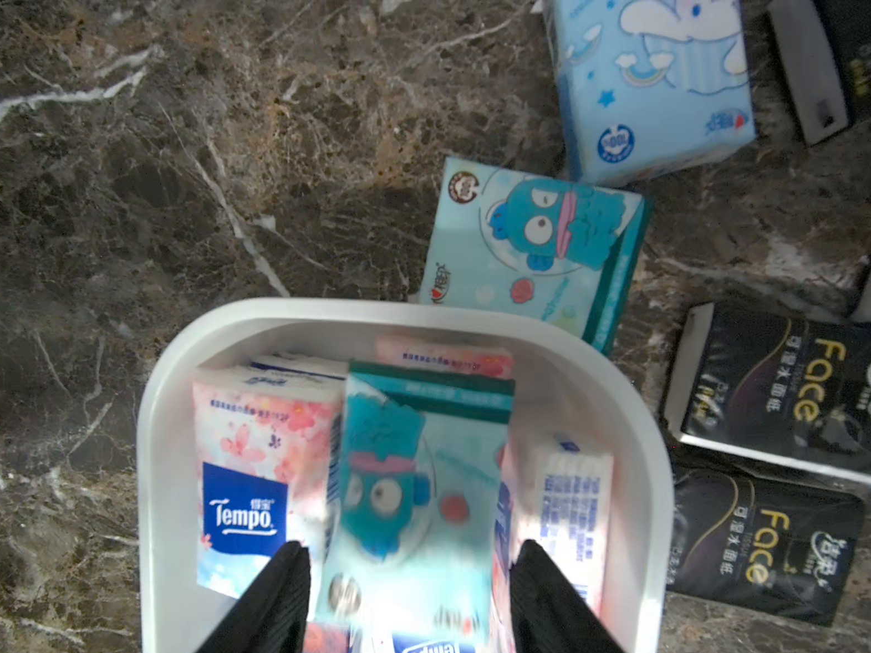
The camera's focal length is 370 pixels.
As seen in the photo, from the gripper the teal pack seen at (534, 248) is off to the right.
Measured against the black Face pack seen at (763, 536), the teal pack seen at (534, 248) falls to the left in the image.
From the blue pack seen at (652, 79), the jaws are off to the left as seen in the photo.
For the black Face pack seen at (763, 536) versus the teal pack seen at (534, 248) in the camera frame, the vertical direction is down.
